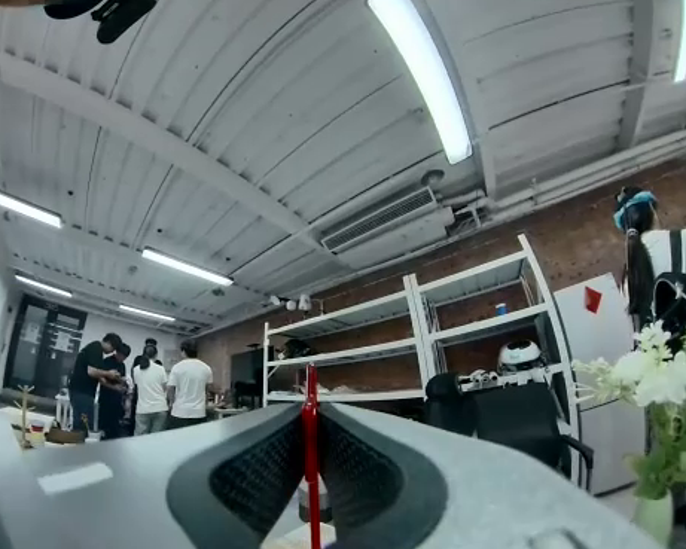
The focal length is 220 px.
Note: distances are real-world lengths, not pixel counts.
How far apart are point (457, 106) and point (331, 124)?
90.8cm

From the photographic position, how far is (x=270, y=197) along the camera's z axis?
2133 mm

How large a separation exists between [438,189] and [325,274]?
1.990 m

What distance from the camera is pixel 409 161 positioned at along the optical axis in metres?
1.964

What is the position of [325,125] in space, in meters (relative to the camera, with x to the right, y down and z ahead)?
(-0.114, -1.163, 1.594)

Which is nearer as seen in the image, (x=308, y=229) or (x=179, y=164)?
(x=179, y=164)

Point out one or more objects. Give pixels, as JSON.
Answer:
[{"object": "thin red star stick", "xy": [313, 439]}]

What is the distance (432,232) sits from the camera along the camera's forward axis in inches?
93.74

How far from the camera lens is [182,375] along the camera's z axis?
1.831 m

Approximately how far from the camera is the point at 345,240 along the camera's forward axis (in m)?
2.469

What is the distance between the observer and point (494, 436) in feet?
3.110

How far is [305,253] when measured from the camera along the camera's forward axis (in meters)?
3.106

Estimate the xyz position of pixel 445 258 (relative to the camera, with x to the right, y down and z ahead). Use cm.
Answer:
(117.8, -19.7, 250.7)

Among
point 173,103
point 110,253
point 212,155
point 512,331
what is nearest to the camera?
point 173,103

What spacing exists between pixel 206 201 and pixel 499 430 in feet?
9.877

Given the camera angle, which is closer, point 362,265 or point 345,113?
point 345,113

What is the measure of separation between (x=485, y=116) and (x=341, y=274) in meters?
2.416

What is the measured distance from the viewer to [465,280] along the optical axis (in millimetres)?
1815
